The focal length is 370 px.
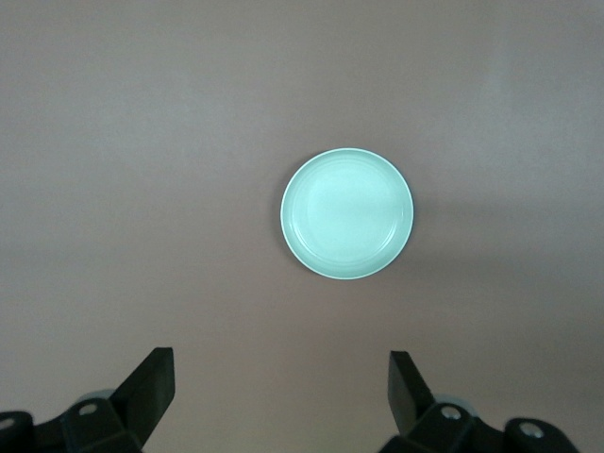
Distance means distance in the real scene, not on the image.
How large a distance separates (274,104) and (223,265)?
26.1 centimetres

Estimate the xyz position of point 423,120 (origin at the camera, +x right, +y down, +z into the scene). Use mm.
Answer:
(179, -167, 552)

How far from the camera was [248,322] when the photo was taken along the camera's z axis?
0.602m

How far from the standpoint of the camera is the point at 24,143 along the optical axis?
1.785ft

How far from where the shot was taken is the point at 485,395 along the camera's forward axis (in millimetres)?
633

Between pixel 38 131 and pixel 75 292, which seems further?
pixel 75 292

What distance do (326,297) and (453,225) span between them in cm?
23.5

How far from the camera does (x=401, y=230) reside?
562mm

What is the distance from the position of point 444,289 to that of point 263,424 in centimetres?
38.7

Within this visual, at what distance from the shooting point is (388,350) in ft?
2.023

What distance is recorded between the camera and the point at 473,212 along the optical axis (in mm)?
579

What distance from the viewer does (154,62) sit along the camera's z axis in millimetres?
528

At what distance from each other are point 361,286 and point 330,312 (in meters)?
0.067

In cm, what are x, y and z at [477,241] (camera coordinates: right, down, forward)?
(27.8, 1.7, 58.7)

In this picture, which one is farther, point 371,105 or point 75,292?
point 75,292

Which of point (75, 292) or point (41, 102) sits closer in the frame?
point (41, 102)

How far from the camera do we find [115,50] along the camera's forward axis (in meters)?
0.524

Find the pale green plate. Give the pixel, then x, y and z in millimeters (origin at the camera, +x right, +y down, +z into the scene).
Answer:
(345, 213), at (63, -26, 565)
